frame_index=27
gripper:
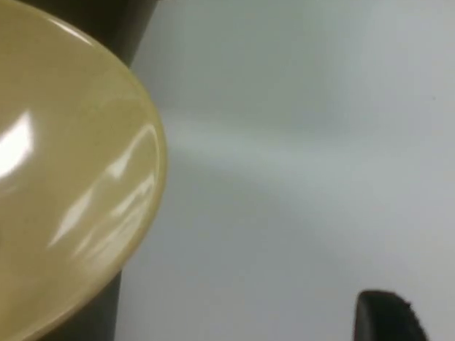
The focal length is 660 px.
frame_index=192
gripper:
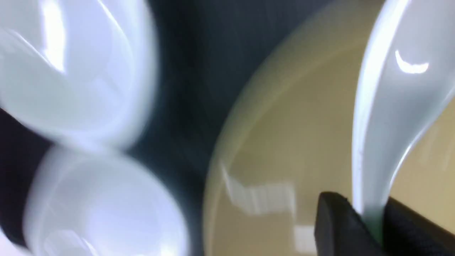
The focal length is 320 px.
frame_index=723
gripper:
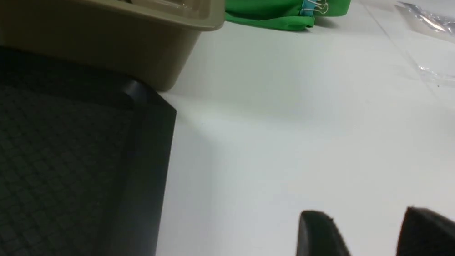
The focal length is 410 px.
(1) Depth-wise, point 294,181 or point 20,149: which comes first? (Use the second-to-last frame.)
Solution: point 294,181
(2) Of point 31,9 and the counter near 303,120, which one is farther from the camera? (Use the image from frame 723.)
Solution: the counter near 303,120
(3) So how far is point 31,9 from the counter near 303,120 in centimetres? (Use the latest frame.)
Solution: 27.8 centimeters
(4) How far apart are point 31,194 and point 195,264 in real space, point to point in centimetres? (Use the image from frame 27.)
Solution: 8.3 centimeters
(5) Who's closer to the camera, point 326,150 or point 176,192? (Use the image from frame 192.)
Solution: point 326,150
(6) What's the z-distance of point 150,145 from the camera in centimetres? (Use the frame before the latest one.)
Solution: 27.0 centimeters
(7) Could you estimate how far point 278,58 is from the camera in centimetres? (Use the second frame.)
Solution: 23.7 centimeters
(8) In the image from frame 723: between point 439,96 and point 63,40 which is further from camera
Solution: point 439,96
